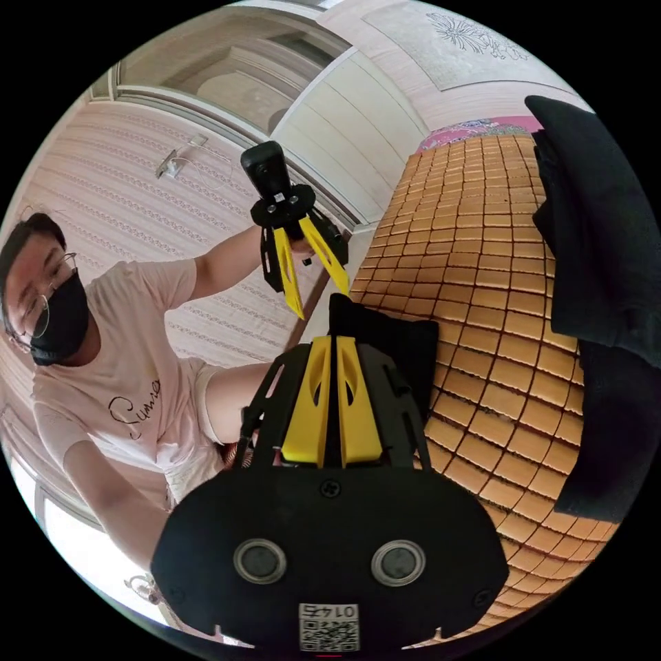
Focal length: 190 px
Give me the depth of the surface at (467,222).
It's about 20.9 centimetres away.
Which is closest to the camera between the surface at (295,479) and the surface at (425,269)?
Pretty sure it's the surface at (295,479).
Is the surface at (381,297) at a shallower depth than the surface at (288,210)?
nope
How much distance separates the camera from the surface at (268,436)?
Close to 6.2 centimetres.
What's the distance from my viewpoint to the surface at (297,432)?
Approximately 6.4 centimetres.
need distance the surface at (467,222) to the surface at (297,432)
Just about 32.5 centimetres.
